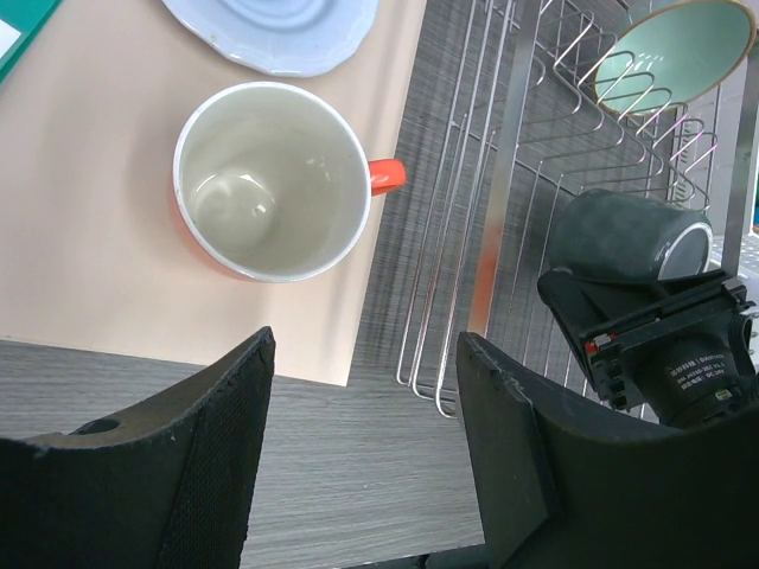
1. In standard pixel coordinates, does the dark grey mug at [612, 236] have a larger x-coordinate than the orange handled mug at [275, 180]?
yes
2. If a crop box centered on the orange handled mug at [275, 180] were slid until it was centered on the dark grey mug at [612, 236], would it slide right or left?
right
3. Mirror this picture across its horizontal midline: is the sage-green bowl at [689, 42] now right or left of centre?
right
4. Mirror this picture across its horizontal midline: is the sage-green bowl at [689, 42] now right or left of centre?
right
